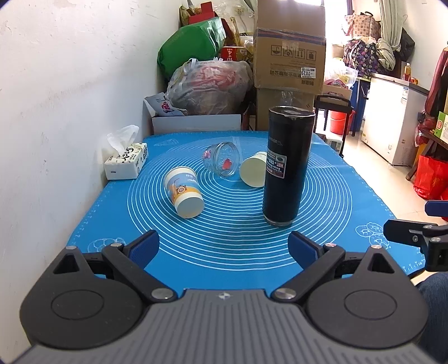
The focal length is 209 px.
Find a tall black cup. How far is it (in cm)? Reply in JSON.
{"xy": [288, 165], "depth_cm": 29.1}
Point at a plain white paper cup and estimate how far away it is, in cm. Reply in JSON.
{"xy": [253, 172], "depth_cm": 45.8}
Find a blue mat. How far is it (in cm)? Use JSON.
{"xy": [230, 252], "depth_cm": 31.6}
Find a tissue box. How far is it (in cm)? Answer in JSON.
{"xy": [126, 164], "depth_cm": 48.4}
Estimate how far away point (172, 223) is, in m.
0.373
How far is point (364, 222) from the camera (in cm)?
35.1
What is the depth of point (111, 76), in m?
0.487
